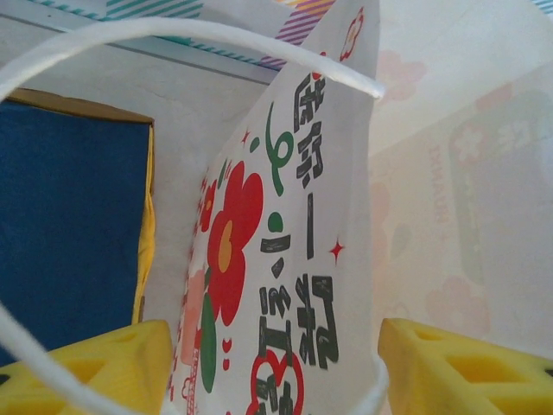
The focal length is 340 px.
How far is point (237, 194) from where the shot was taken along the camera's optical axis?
20.8 centimetres

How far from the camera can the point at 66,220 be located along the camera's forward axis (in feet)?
0.828

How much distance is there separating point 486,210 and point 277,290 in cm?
12.1

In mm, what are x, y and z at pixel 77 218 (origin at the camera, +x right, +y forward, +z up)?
(-147, 256, -7)

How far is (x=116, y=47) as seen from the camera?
0.343 m

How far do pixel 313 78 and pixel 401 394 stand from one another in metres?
0.120

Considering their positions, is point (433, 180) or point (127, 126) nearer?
point (433, 180)

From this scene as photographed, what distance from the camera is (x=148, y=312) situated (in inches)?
11.67

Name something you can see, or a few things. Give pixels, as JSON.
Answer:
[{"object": "white handle", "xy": [216, 33]}]

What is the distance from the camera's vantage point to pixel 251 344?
155mm

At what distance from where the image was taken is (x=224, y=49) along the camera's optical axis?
0.401 metres

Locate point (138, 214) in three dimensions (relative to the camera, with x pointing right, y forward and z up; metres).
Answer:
(-0.108, 0.274, -0.005)

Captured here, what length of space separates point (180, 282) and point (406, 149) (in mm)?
223

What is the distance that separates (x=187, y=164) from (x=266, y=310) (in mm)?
230

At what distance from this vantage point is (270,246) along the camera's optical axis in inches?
6.15

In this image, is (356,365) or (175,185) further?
(175,185)

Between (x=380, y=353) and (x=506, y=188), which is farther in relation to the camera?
(x=506, y=188)

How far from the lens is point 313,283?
119mm
